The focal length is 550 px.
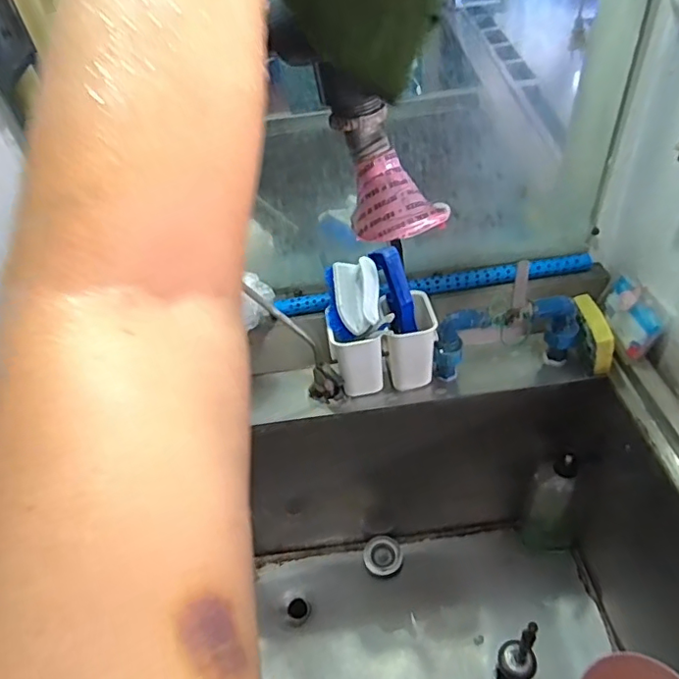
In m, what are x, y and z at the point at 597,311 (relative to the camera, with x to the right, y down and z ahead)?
(0.368, -0.040, 0.777)

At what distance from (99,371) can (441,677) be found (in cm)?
94.3

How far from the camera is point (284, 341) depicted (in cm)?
83.8

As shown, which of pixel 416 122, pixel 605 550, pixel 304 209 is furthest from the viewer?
pixel 605 550

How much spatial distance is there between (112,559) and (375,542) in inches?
38.59

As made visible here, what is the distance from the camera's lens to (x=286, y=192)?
74.0cm

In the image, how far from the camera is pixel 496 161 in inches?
28.88

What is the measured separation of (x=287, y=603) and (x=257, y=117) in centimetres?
97.4

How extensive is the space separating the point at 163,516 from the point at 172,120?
110mm

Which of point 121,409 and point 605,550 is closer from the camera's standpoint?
point 121,409

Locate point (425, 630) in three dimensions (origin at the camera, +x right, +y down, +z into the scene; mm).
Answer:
(149, 504, 934)

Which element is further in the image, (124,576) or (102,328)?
(102,328)

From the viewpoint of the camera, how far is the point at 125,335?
0.149 meters

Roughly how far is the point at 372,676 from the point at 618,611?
42.3 centimetres

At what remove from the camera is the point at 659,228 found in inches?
28.21

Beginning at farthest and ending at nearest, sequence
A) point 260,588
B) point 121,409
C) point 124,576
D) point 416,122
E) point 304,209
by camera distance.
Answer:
point 260,588 → point 304,209 → point 416,122 → point 121,409 → point 124,576

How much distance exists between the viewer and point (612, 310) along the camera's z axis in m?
0.792

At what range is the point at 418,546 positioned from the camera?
1.037m

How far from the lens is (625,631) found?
86.9 centimetres

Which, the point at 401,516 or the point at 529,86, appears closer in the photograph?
the point at 401,516

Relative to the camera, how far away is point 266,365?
2.730 feet

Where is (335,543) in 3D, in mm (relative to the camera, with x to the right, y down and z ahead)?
(-8, 396, 1056)

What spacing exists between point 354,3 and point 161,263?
0.211 meters
